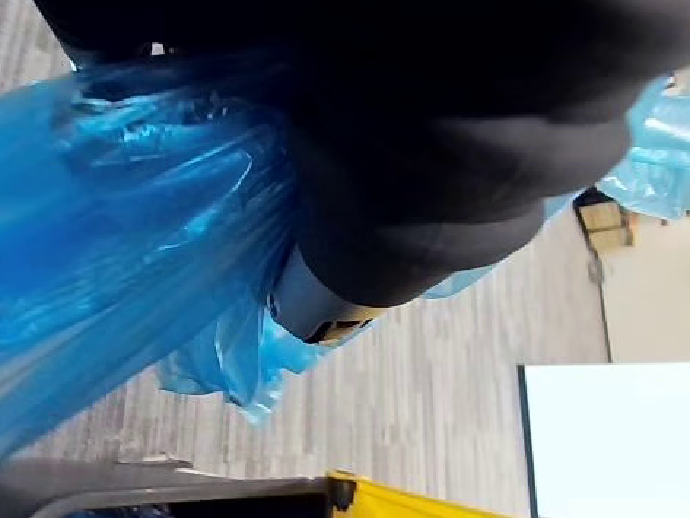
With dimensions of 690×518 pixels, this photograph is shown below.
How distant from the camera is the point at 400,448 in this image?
4.278 ft

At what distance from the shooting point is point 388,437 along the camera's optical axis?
126.8 centimetres

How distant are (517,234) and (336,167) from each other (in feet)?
0.13

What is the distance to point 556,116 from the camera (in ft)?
0.22

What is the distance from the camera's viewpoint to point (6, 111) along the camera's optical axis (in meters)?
0.09

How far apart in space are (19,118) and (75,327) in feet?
0.15

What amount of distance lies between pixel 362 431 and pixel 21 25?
1.09 meters

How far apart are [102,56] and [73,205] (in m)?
0.03

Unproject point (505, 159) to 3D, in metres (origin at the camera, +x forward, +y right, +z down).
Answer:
(0.070, 0.025, -0.015)

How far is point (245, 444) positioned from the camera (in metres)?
0.85

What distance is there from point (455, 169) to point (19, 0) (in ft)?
2.59

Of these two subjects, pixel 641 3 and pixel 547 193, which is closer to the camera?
pixel 641 3

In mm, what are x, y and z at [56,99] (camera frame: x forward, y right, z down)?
(85, -59, -32)

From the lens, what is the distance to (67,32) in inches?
3.25

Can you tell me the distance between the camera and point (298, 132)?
8.1 cm

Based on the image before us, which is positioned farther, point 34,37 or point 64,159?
point 34,37

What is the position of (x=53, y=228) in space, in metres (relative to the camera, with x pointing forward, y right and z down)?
(0.091, -0.063, -0.007)

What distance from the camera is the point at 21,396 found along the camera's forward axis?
0.09 metres

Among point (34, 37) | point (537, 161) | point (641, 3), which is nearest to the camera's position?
point (641, 3)

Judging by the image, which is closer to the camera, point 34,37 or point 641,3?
point 641,3

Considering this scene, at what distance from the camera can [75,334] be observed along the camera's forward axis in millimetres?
98

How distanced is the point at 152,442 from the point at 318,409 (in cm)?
43.2

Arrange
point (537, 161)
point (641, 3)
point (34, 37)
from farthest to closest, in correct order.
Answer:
point (34, 37) → point (537, 161) → point (641, 3)
